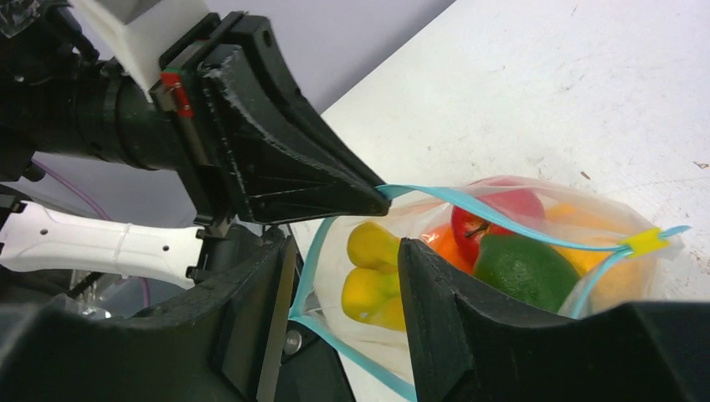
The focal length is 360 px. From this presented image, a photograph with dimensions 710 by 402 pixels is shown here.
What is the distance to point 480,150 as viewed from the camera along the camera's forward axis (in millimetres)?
466

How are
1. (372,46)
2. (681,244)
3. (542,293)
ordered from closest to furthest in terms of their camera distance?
(542,293) → (681,244) → (372,46)

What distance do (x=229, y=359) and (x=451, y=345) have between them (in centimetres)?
4.6

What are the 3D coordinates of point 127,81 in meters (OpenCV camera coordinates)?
(-0.110, -0.058, 0.176)

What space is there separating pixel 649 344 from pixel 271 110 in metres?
0.16

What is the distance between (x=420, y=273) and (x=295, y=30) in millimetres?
570

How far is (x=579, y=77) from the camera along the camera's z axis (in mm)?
440

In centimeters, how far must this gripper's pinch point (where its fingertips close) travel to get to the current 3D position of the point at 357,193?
5.8

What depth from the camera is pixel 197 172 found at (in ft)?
0.58

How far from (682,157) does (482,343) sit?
1.374 ft

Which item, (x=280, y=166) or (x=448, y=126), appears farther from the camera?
(x=448, y=126)

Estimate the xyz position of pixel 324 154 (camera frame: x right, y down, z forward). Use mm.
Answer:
(-15, -24, 190)

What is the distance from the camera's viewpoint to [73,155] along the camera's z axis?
0.20m

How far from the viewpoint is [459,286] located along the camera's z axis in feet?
0.30

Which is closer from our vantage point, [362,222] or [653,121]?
[362,222]

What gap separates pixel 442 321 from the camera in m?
0.08

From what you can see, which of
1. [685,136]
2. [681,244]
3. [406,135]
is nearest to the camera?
[681,244]

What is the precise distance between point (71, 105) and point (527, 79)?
19.29 inches

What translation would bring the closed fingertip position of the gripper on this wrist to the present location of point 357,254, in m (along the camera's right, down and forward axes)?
(0.006, 0.018, 0.095)

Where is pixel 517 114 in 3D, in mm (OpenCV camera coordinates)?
(211, -110, 462)

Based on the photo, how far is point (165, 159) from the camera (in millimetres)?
183

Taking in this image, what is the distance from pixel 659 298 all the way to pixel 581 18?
0.37 metres

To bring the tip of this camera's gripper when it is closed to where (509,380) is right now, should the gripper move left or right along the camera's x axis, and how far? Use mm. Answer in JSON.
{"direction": "right", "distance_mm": 27}

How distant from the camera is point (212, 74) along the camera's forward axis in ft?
0.47

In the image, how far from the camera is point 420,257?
11.4cm

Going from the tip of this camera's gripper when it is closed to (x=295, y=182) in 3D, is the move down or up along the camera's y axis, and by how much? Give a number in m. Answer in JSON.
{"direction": "up", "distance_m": 0.028}

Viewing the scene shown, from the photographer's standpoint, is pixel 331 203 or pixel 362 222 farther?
pixel 362 222
